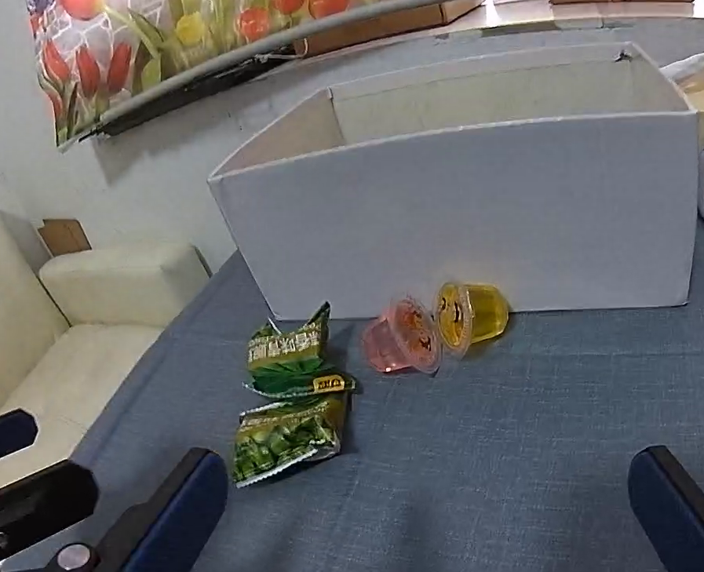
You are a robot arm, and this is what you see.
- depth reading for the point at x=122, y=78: 0.670 m
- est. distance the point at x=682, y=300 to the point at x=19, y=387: 1.337 m
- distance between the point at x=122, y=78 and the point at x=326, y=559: 0.755 m
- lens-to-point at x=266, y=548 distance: 0.207 m
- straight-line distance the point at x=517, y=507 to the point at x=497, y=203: 0.151 m
